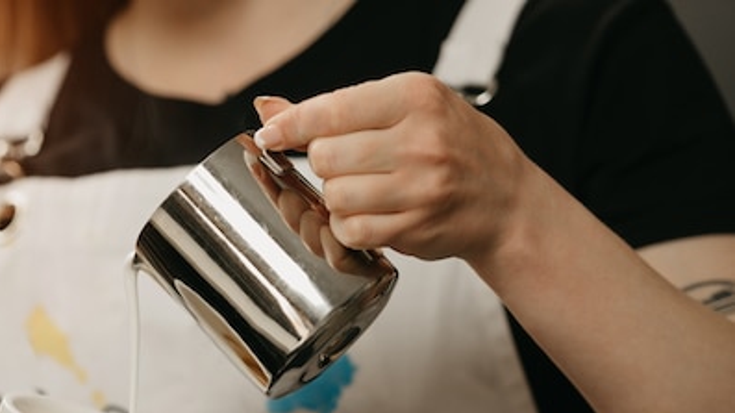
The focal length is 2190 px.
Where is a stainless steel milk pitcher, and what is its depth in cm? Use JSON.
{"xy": [263, 265], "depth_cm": 89.4}
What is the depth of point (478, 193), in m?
0.853
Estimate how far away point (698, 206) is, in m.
0.948
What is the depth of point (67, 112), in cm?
115.3
